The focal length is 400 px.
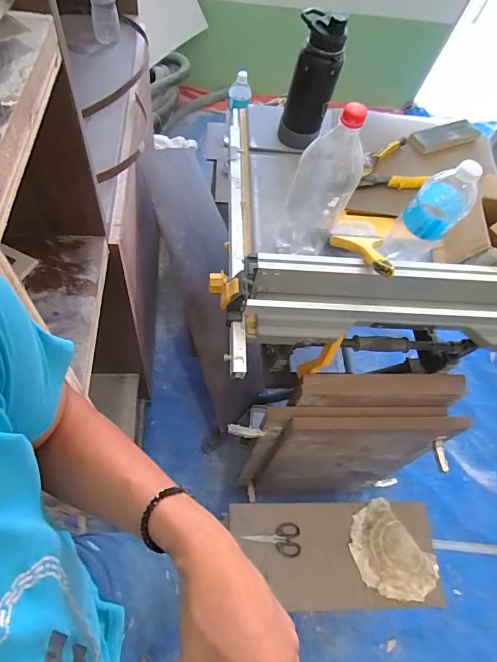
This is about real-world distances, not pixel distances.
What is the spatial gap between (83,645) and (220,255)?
809 mm

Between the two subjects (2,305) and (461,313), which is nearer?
(2,305)

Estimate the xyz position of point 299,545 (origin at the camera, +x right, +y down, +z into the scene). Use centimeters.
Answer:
(10.9, 46.7, 93.3)

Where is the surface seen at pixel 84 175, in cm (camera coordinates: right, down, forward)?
(-23.5, -22.4, 53.3)

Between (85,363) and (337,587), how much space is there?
75.5 cm

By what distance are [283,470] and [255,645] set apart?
35.28 inches

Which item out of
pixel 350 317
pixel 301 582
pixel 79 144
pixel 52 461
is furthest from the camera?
pixel 301 582

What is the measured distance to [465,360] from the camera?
163.2 cm

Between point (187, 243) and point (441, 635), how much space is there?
1.38 metres

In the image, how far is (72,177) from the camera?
21.09 inches

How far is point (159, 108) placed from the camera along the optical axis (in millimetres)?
1739

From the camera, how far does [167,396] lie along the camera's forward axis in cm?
145.8

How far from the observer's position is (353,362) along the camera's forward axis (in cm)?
112.5

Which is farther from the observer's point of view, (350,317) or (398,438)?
(398,438)

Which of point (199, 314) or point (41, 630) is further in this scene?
point (199, 314)

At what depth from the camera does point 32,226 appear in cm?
59.8

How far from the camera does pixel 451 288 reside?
2.374 feet

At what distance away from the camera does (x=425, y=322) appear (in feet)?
2.34

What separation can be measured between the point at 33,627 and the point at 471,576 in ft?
4.93

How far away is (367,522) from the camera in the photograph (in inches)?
38.13

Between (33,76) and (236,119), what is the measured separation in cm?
67.6

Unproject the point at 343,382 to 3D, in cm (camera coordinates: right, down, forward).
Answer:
(19.2, 9.9, 84.1)

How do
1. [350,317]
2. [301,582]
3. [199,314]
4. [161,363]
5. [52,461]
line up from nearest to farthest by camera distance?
1. [52,461]
2. [350,317]
3. [301,582]
4. [199,314]
5. [161,363]
